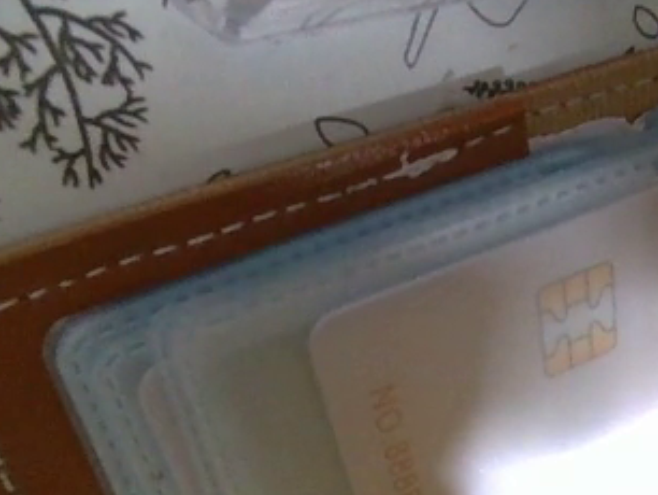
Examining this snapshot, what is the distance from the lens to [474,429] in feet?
0.273

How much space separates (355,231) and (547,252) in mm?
19

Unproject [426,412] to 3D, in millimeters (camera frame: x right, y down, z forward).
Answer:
(10, 16, 81)

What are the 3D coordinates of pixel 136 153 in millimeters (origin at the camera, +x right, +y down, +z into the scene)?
(-15, -8, 72)

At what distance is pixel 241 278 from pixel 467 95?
0.028m

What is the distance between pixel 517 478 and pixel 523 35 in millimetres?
46

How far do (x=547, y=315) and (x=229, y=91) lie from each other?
3.6 centimetres

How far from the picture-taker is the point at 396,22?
75mm

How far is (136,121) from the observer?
2.79 inches

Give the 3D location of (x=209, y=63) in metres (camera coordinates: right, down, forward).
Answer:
(-0.009, -0.015, 0.071)

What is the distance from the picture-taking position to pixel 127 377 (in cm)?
7.3

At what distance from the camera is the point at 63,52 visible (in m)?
0.067

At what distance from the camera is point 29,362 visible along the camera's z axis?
0.073 meters

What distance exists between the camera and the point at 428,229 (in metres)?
0.075

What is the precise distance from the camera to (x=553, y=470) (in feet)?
0.290

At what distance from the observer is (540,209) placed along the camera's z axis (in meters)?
0.077

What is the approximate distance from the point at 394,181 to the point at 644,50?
3.2 centimetres
